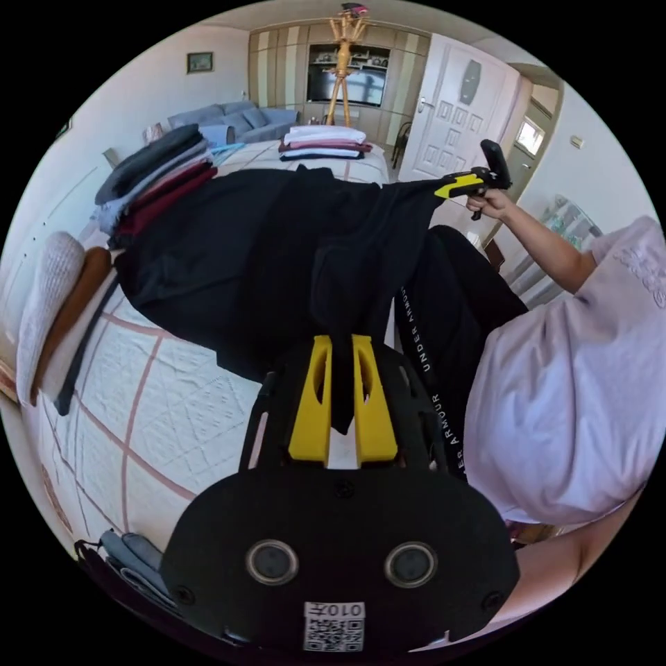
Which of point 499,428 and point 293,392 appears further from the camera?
point 499,428

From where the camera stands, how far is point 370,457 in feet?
0.198

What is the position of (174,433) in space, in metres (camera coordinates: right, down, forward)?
(-0.187, 0.108, 0.164)

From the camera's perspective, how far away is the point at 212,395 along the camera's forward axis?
187 millimetres

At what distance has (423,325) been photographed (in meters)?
0.322

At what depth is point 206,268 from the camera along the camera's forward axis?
0.250 meters

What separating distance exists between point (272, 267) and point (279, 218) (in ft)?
0.411

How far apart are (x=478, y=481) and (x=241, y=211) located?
60.2cm

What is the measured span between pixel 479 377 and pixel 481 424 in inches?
2.75

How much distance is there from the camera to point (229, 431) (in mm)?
174

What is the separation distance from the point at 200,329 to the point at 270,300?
10.0 cm

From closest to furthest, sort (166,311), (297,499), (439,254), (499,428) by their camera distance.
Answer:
(297,499) → (499,428) → (166,311) → (439,254)

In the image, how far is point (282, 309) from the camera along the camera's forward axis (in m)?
0.232

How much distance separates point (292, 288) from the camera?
0.245 metres

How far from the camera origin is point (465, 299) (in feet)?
1.032

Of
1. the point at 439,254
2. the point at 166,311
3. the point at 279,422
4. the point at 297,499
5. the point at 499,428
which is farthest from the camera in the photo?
the point at 439,254

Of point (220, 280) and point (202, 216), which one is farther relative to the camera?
point (202, 216)

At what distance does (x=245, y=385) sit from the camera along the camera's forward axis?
0.196 m

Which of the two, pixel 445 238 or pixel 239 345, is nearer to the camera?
pixel 239 345

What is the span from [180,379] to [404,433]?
0.250m

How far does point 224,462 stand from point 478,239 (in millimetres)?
2270

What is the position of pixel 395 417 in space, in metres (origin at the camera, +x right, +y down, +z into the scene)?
(0.024, 0.031, 0.072)

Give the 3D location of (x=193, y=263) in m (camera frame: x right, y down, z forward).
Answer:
(-0.232, -0.125, 0.253)
